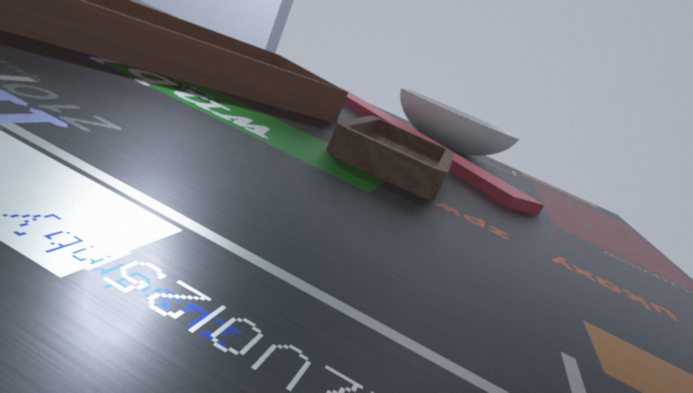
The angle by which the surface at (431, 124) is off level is 45°.
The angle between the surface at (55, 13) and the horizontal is 90°.
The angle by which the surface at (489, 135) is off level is 68°.
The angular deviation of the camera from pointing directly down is 74°.
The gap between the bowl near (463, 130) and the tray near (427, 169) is 11cm.
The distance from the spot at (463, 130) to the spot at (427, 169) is 21cm.
